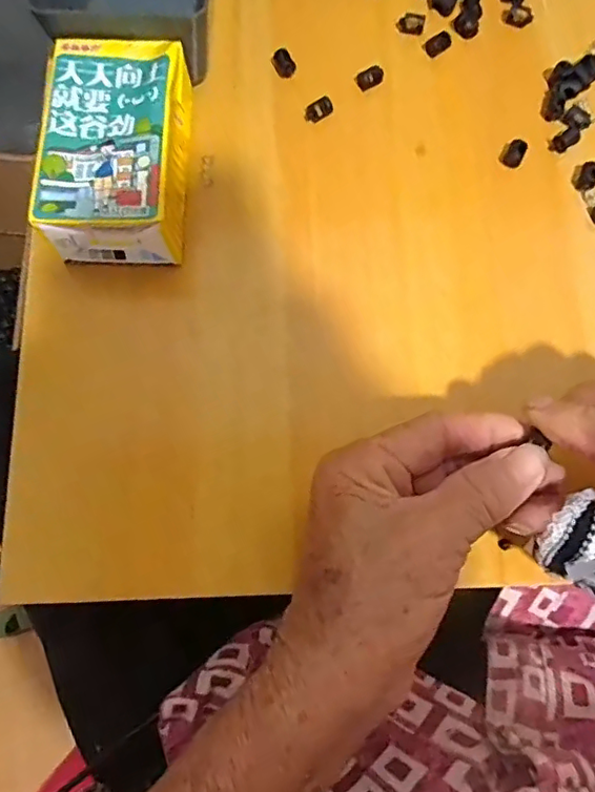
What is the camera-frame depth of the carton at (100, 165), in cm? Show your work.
Edges: (110, 40), (110, 263)
Actual span across the line of sight ≈ 11.4 cm
Apparent span = 263 - 40 = 223 px
Focal length ≈ 590 px
Depth = focal length · actual span / apparent span = 590 · 11.4 / 223 = 30.2 cm
